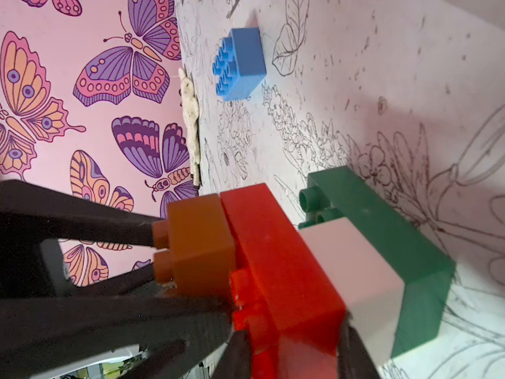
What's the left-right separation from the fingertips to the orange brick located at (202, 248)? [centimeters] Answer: 2.9 centimeters left.
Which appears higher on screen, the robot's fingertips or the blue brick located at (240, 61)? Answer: The blue brick located at (240, 61).
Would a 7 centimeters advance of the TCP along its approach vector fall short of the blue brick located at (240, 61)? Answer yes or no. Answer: Yes.
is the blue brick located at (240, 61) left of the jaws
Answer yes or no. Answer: Yes.
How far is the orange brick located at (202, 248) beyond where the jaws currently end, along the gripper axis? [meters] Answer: Around 0.021 meters.
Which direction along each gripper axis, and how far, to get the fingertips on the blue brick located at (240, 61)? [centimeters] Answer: 3.7 centimeters left, 3.5 centimeters up and 16.7 centimeters forward.
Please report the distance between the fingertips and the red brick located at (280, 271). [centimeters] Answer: Around 2.0 centimeters.
